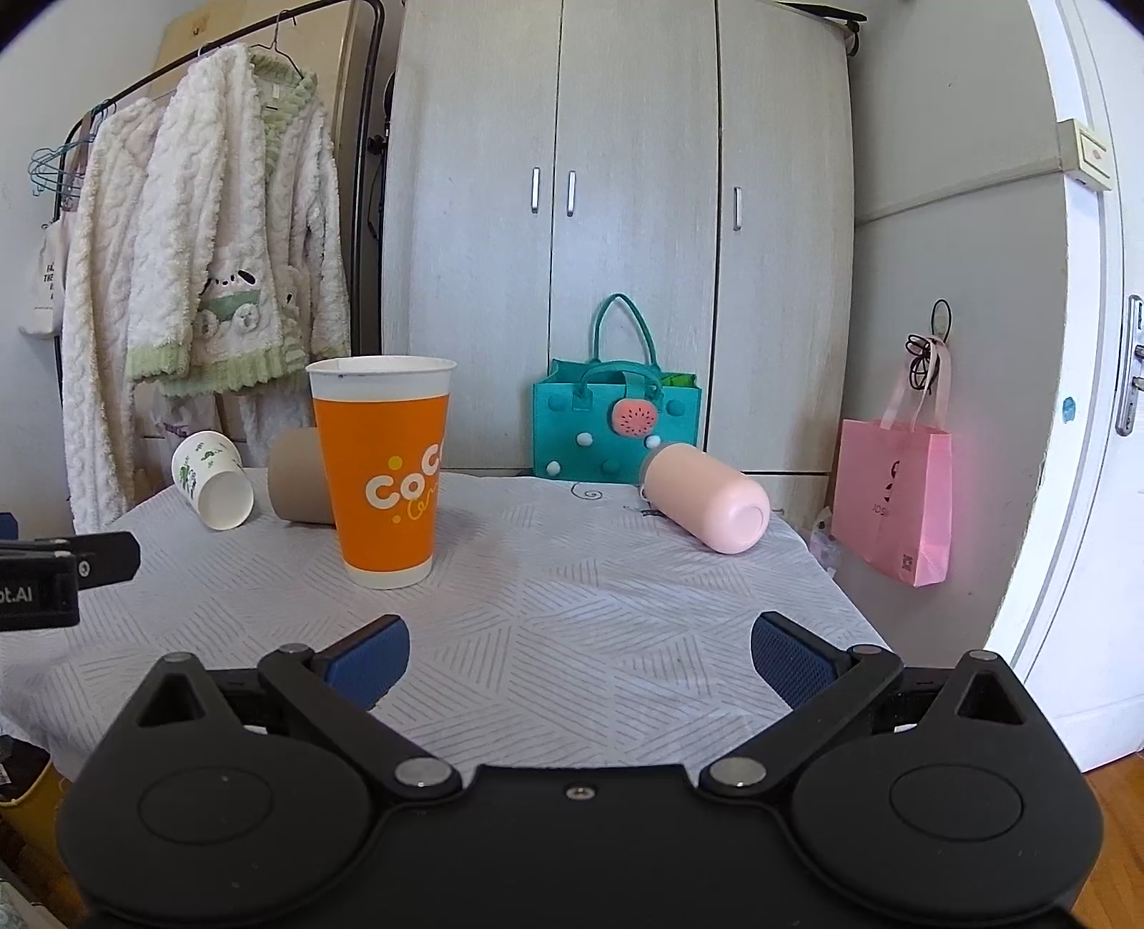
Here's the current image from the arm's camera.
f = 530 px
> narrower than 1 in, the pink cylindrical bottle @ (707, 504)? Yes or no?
No.
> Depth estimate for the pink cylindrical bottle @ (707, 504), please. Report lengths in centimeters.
37.5 cm.
